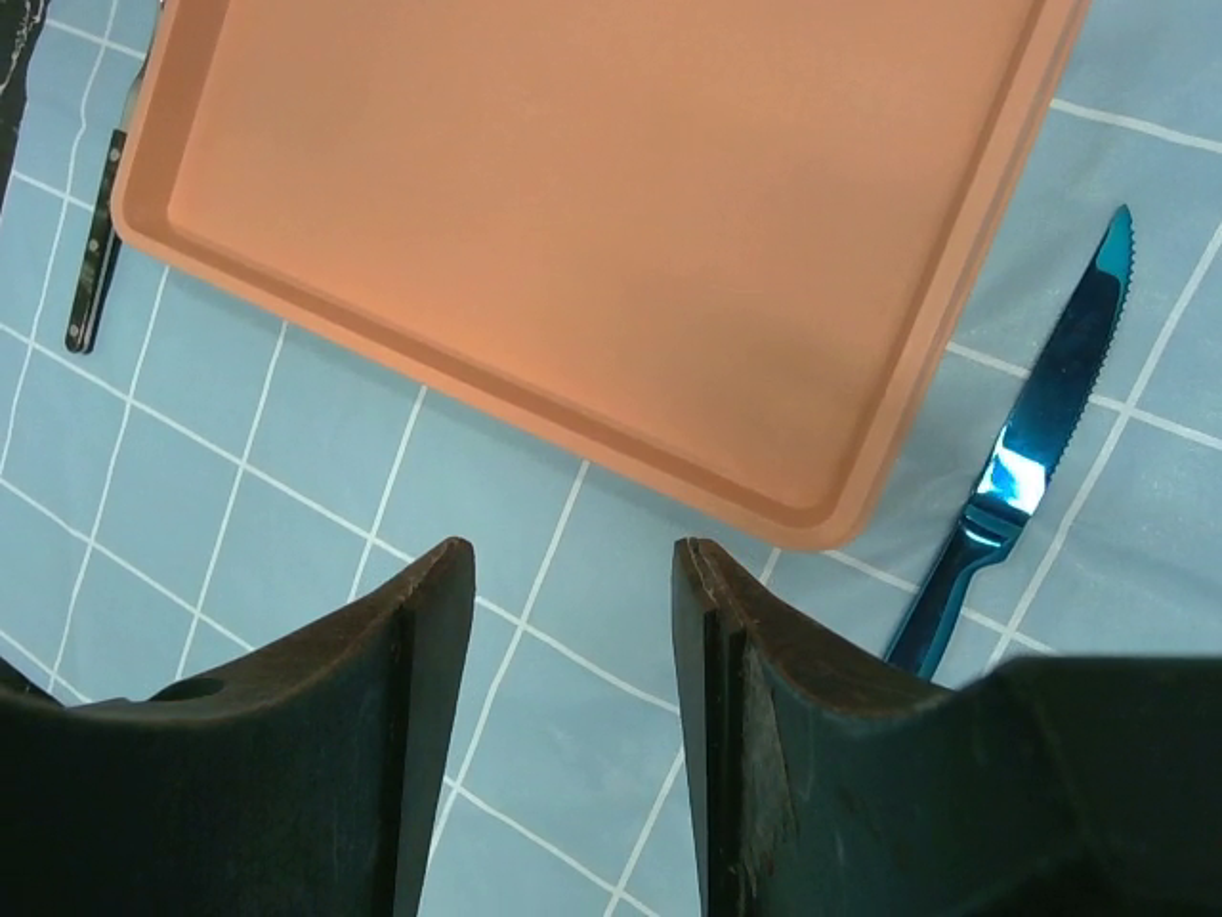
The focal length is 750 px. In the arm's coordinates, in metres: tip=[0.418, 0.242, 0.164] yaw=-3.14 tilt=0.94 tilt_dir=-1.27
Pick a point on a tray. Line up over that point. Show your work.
Tray: pixel (676, 234)
Where the gripper would land: (701, 516)
Gap right in the image ~ -0.013 m
Gap up in the image ~ 0.101 m
Image right, in the arm's axes = (cos(yaw), sin(yaw)) = (cos(-3.14), sin(-3.14)) = (-1.000, -0.002)
Image up, in the arm's axes = (-sin(yaw), cos(yaw)) = (0.002, -1.000)
Move = gap right * image right + gap up * image up = -0.013 * (-1.000, -0.002) + 0.101 * (0.002, -1.000) = (0.013, -0.101) m
New position = tip + move = (0.418, 0.242) + (0.013, -0.101) = (0.431, 0.141) m
Distance to move = sqrt(0.013**2 + (-0.101)**2) = 0.102 m
Lined up to begin with (within 0.02 m)? 0.102 >= 0.02, so no
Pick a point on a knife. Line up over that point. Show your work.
Knife: pixel (1012, 486)
Where the gripper would land: (701, 516)
Gap right in the image ~ 0.098 m
Gap up in the image ~ 0.011 m
Image right, in the arm's axes = (cos(yaw), sin(yaw)) = (cos(-3.14), sin(-3.14)) = (-1.000, -0.002)
Image up, in the arm's axes = (-sin(yaw), cos(yaw)) = (0.002, -1.000)
Move = gap right * image right + gap up * image up = 0.098 * (-1.000, -0.002) + 0.011 * (0.002, -1.000) = (-0.098, -0.011) m
New position = tip + move = (0.418, 0.242) + (-0.098, -0.011) = (0.320, 0.231) m
Distance to move = sqrt((-0.098)**2 + (-0.011)**2) = 0.099 m
Lined up to begin with (within 0.02 m)? 0.099 >= 0.02, so no
